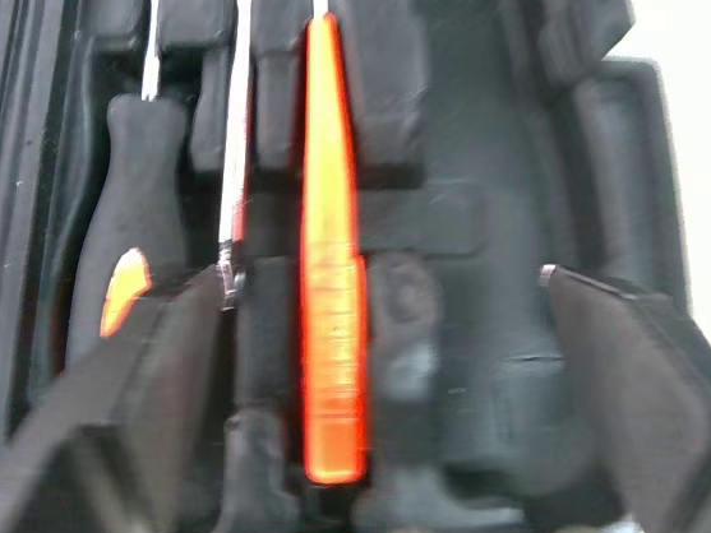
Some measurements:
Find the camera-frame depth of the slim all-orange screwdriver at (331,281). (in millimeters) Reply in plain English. The distance from the camera to the slim all-orange screwdriver at (331,281) is 104 mm.
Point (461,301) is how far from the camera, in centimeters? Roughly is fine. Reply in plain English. In camera coordinates, point (461,301) has a depth of 12 cm.
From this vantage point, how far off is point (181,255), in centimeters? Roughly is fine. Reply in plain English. The distance between the lens and point (181,255) is 11 cm.
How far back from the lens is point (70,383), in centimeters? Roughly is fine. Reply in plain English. In this image, the depth of point (70,383) is roughly 6 cm.
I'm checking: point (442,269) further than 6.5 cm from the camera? Yep.
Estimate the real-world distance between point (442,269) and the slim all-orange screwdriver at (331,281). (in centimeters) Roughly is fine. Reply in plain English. The Euclidean distance from point (442,269) to the slim all-orange screwdriver at (331,281) measures 3 cm.
